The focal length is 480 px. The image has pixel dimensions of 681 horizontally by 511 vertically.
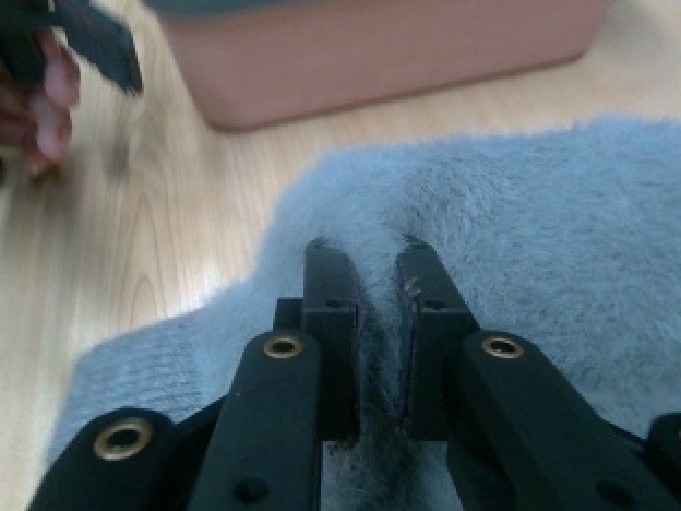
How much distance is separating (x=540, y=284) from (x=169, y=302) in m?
0.168

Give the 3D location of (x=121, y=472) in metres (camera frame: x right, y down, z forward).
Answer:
(-0.022, 0.022, 0.046)

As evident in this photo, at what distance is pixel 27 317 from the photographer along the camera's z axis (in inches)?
8.24

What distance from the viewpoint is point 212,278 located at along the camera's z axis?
21.9 cm

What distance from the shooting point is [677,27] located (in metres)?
0.309

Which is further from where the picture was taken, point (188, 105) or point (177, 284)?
point (188, 105)

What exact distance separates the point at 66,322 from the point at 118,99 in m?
0.149

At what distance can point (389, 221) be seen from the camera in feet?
0.335

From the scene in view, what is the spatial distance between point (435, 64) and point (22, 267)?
0.784 feet

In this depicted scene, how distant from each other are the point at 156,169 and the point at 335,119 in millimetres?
104

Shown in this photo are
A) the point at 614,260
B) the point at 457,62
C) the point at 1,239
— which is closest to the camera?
the point at 614,260

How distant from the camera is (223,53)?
0.223 metres

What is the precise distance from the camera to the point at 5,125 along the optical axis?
229 mm

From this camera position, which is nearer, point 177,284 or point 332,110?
point 177,284

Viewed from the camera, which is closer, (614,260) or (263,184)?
(614,260)

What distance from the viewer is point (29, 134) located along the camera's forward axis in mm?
236

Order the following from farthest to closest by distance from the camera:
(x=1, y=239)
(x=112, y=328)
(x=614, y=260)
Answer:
(x=1, y=239)
(x=112, y=328)
(x=614, y=260)

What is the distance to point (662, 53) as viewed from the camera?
0.974 ft

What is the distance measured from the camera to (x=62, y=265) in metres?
0.224

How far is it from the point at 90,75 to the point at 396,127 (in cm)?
20.1

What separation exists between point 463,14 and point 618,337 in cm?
20.2

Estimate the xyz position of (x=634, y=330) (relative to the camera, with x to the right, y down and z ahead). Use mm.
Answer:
(55, 14, 92)

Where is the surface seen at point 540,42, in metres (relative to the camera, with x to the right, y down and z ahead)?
(0.112, -0.120, 0.271)
